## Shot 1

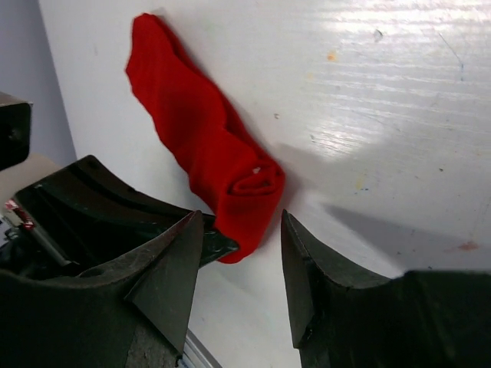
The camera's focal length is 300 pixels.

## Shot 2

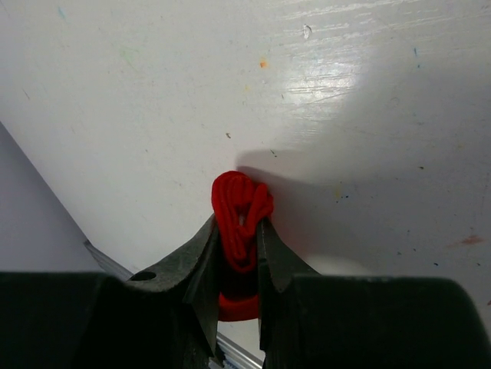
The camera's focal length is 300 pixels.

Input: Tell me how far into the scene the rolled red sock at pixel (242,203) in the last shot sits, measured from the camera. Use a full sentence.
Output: The rolled red sock at pixel (242,203) in the last shot sits 13.8 centimetres from the camera.
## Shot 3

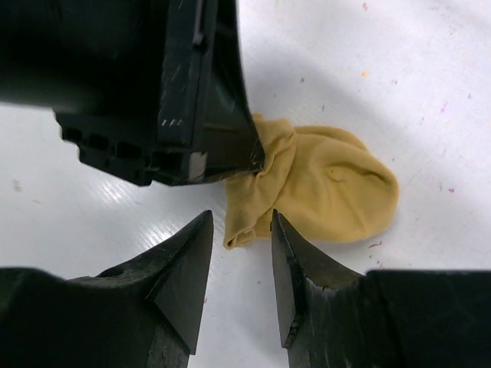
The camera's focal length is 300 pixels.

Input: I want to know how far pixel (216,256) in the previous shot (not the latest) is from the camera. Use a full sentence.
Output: In camera coordinates, pixel (216,256) in the previous shot (not the latest) has a depth of 9.6 centimetres.
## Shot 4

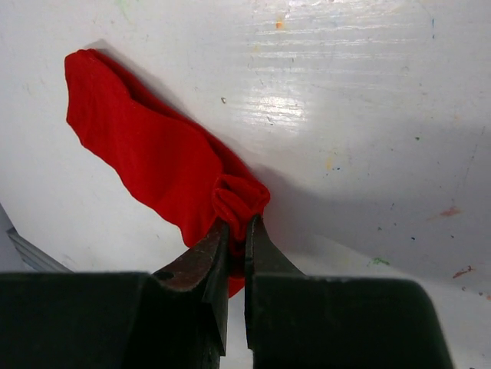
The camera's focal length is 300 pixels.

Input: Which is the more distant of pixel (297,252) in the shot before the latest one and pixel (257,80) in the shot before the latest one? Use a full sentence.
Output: In terms of distance to the camera, between pixel (297,252) in the shot before the latest one and pixel (257,80) in the shot before the latest one the larger belongs to pixel (257,80) in the shot before the latest one.
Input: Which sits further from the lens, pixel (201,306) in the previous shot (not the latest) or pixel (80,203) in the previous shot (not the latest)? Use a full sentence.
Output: Measured from the camera, the farther of pixel (80,203) in the previous shot (not the latest) and pixel (201,306) in the previous shot (not the latest) is pixel (80,203) in the previous shot (not the latest).
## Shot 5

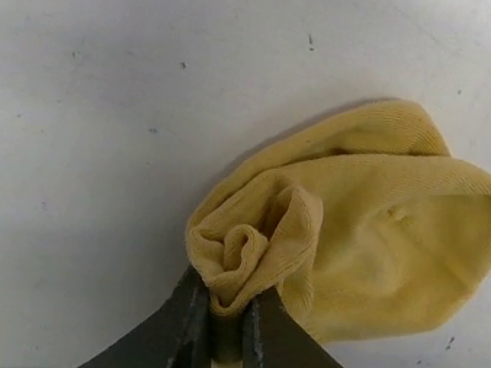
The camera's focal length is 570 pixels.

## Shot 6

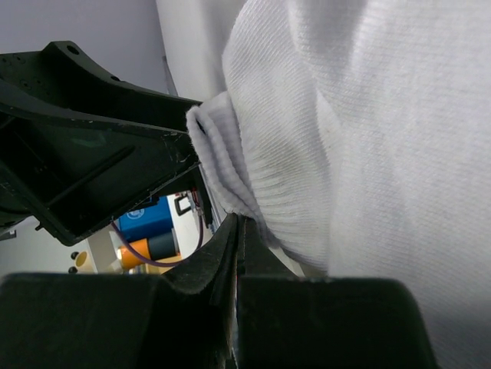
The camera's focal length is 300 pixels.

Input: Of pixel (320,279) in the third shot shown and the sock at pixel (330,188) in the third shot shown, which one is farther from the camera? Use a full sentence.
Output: Of the sock at pixel (330,188) in the third shot shown and pixel (320,279) in the third shot shown, the one farther from the camera is the sock at pixel (330,188) in the third shot shown.
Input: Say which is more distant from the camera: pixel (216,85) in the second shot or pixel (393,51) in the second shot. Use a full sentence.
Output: For pixel (216,85) in the second shot versus pixel (393,51) in the second shot, the deeper object is pixel (216,85) in the second shot.
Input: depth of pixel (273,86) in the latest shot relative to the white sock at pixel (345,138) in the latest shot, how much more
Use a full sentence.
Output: The distance from the camera to pixel (273,86) in the latest shot exceeds that to the white sock at pixel (345,138) in the latest shot by 2.2 centimetres.
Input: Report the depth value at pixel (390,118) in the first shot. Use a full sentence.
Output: The camera depth at pixel (390,118) in the first shot is 11.9 centimetres.
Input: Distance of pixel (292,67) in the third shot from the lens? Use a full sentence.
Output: From the look of it, pixel (292,67) in the third shot is 21.8 centimetres from the camera.
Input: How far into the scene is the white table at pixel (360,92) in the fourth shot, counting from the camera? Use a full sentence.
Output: The camera sees the white table at pixel (360,92) in the fourth shot at a depth of 10.7 centimetres.
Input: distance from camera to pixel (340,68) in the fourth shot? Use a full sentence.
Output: Pixel (340,68) in the fourth shot is at a depth of 10.6 centimetres.
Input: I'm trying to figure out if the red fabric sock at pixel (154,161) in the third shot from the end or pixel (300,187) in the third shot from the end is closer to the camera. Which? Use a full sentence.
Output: Between the red fabric sock at pixel (154,161) in the third shot from the end and pixel (300,187) in the third shot from the end, the one that comes first in depth is pixel (300,187) in the third shot from the end.
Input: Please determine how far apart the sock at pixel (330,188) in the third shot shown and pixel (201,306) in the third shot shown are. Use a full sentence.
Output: Measured point to point, the sock at pixel (330,188) in the third shot shown and pixel (201,306) in the third shot shown are 10.6 centimetres apart.
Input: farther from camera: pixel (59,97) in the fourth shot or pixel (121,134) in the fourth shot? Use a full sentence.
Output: Between pixel (59,97) in the fourth shot and pixel (121,134) in the fourth shot, the object deeper in the scene is pixel (59,97) in the fourth shot.
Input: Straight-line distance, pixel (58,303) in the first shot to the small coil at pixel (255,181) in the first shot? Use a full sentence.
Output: distance from pixel (58,303) in the first shot to the small coil at pixel (255,181) in the first shot is roughly 12.7 centimetres
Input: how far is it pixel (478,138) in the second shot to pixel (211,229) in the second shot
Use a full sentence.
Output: Taking depth into account, pixel (478,138) in the second shot and pixel (211,229) in the second shot are 9.0 centimetres apart.
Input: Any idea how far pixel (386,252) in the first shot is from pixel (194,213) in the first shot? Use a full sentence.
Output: Taking depth into account, pixel (386,252) in the first shot and pixel (194,213) in the first shot are 8.9 centimetres apart.
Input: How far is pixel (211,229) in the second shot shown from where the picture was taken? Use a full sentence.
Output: From where the picture was taken, pixel (211,229) in the second shot shown is about 11.8 centimetres away.
